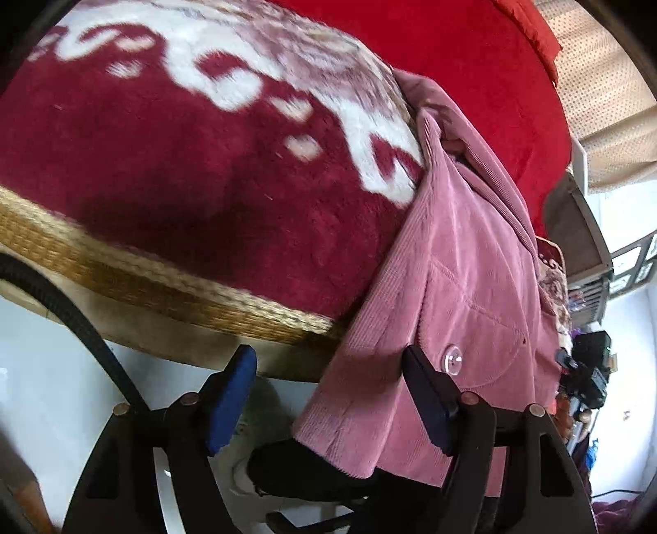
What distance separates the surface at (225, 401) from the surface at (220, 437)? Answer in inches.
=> 0.5 in
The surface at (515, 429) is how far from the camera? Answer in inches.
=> 2.2 in
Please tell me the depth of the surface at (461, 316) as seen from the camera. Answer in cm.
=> 14.6 cm
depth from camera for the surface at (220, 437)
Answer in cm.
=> 6.5 cm
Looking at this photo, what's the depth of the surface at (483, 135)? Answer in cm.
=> 43.7 cm
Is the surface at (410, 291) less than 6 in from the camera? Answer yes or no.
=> yes
